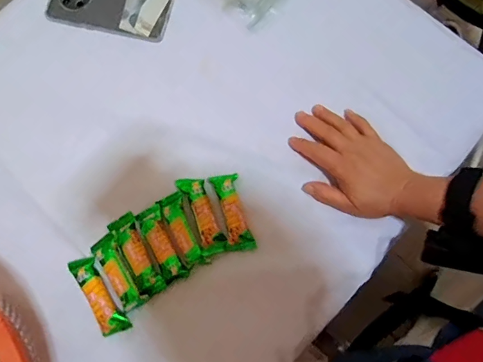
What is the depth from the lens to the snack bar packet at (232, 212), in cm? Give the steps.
Opposite edges: (223, 175), (243, 250)
Physical span across the line of sight ≈ 9.1 cm
Span in the image = √((243 − 223)² + (250 − 175)²) = 78 px
Focal length ≈ 390 px
Depth = focal length × physical span / span in the image = 390 × 9.1 / 78 = 45.5 cm
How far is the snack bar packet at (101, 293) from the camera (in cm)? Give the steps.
Opposite edges: (80, 258), (118, 332)
Physical span across the line of sight ≈ 9.2 cm
Span in the image = √((118 − 80)² + (332 − 258)²) = 83 px
Depth = focal length × physical span / span in the image = 390 × 9.2 / 83 = 43.2 cm
